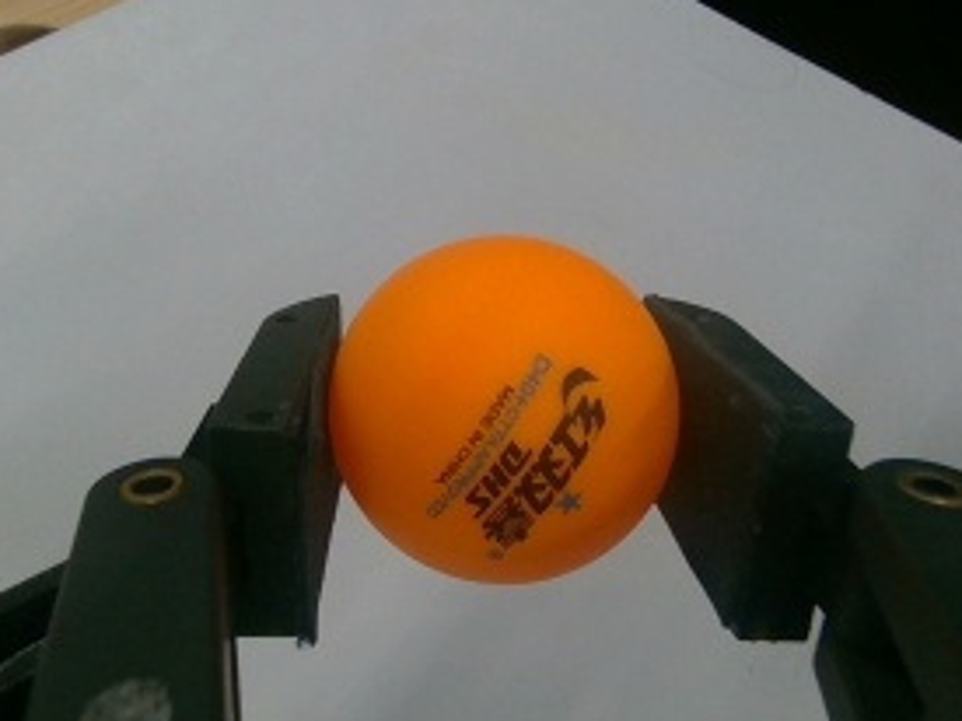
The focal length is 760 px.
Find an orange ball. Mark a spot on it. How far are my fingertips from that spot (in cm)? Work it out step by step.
Where the fingertips would meet: at (480, 363), depth ~ 11.2 cm
Orange ball: at (501, 376), depth ~ 8.2 cm
Ahead = object depth - fingertip depth = 8.2 - 11.2 = -3.0 cm
Right of the fingertips ~ 0.0 cm
Down from the fingertips ~ 0.1 cm
Straight-line distance = sqrt(ahead**2 + right**2 + down**2) = sqrt((-3.0)**2 + 0.0**2 + 0.1**2) = 3.0 cm
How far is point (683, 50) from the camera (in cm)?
33.9
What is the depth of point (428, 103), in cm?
29.3
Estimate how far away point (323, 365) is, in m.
0.09
